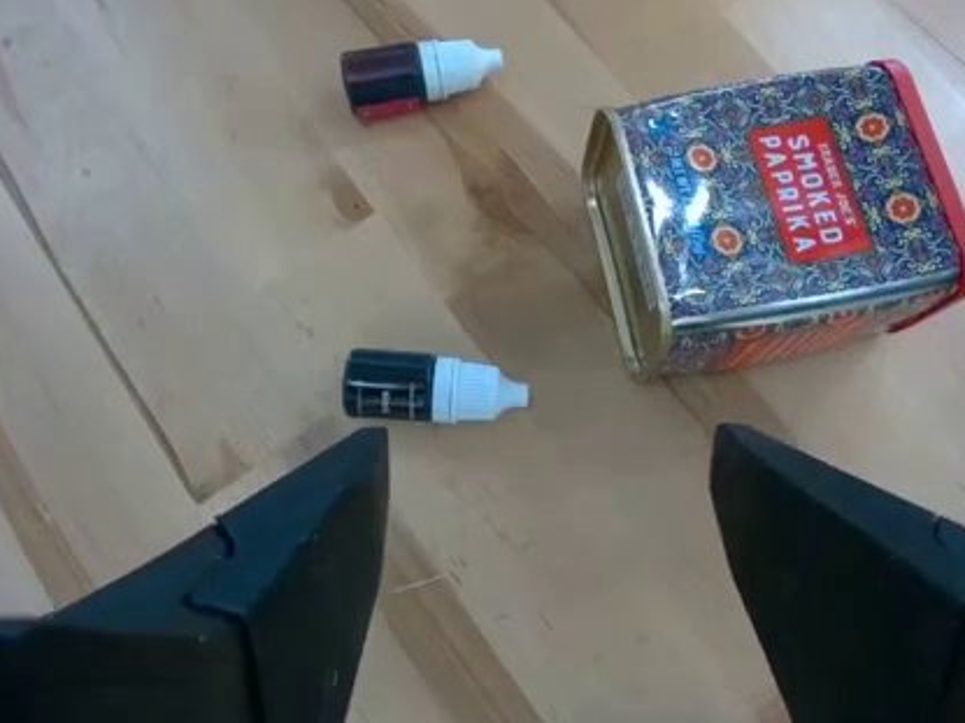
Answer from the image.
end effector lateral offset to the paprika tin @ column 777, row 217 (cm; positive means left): -6
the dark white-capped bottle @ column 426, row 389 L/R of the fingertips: left
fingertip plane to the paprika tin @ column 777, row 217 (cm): 9
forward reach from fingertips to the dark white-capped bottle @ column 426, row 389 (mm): 84
